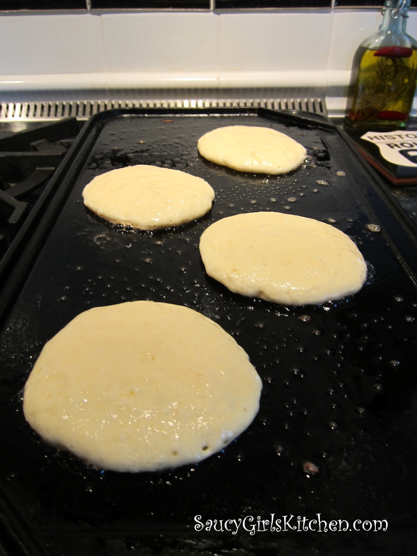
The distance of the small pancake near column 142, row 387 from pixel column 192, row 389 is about 2.6 cm.
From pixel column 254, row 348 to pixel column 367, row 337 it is 6.7 cm.
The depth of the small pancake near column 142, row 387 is 29.0 cm.
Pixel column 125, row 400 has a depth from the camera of 28.4 cm.
